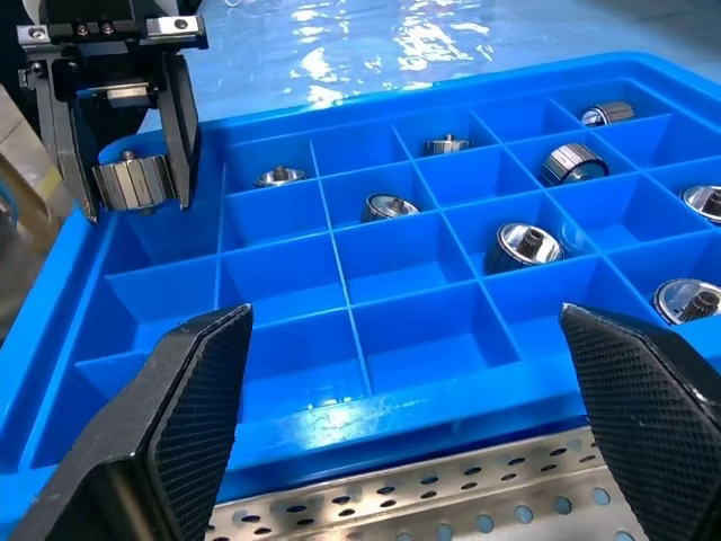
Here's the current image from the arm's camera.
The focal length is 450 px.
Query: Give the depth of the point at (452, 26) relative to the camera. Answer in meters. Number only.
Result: 0.564
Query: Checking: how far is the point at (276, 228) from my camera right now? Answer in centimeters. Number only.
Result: 25.9
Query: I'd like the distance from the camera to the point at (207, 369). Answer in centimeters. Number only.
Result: 7.5
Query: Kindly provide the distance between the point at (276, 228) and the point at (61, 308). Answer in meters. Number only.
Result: 0.115
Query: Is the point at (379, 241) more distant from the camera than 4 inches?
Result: yep
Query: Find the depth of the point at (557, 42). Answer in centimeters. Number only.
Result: 48.8
